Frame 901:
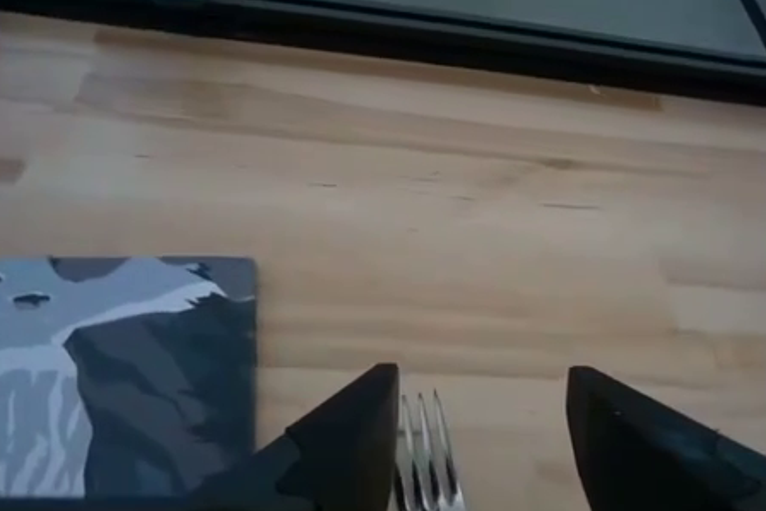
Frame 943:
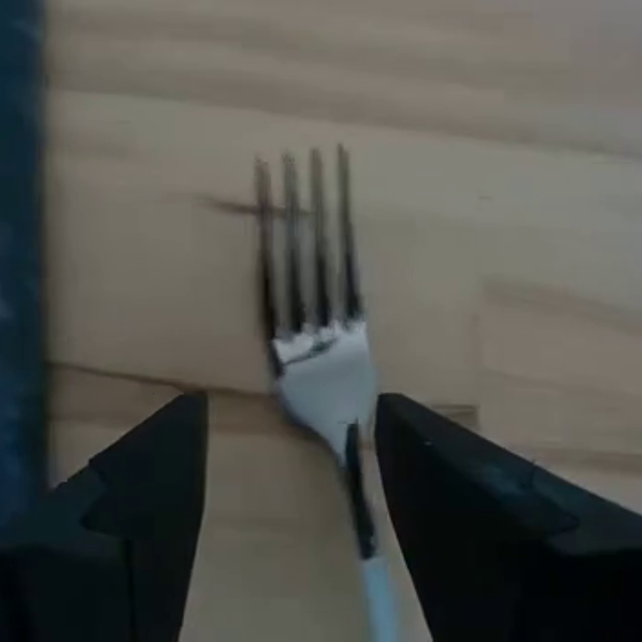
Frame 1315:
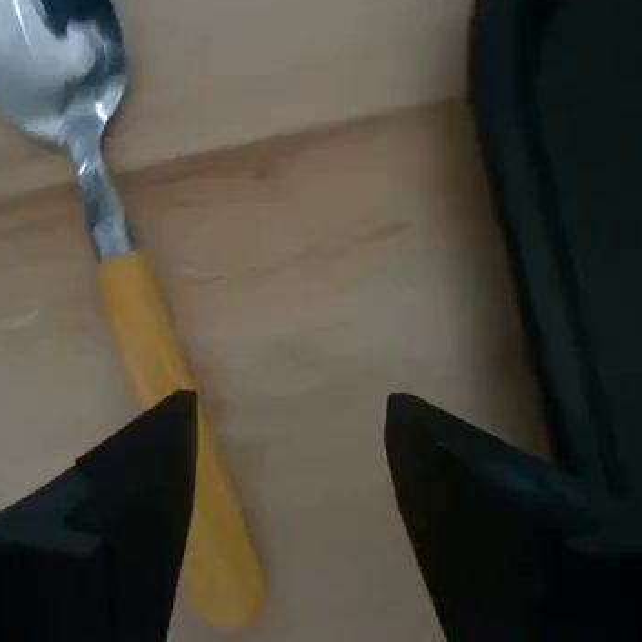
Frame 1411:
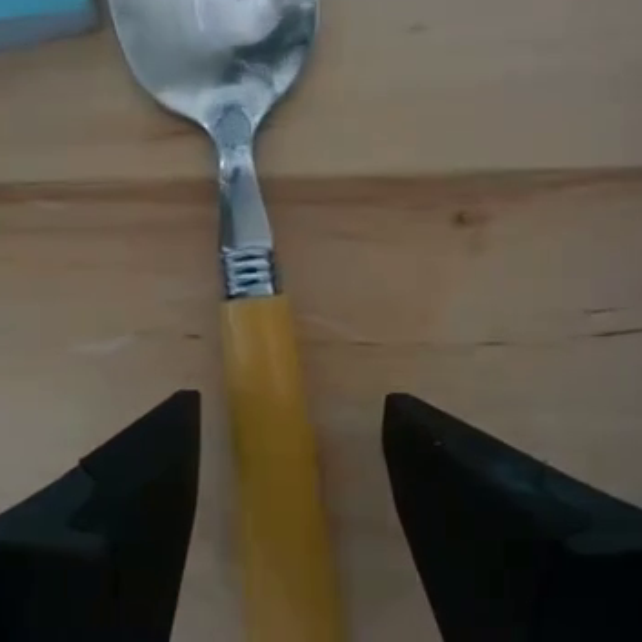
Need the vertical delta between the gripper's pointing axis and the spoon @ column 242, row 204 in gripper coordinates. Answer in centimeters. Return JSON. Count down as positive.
{"down_cm": -3.9}
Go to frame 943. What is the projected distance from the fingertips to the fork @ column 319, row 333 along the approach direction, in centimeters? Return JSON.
{"estimate_cm": 1.3}
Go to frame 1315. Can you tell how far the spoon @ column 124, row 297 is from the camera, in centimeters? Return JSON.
{"estimate_cm": 14.6}
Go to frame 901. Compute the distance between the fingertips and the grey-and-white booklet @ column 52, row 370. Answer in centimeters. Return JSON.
{"estimate_cm": 14.3}
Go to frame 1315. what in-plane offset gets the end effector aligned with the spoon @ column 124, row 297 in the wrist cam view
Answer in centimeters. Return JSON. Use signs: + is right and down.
{"right_cm": -4.0, "down_cm": -1.1}
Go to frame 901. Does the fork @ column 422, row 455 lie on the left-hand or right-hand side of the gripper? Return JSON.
{"estimate": "left"}
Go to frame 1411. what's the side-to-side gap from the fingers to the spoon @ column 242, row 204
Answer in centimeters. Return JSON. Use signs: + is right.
{"right_cm": -1.1}
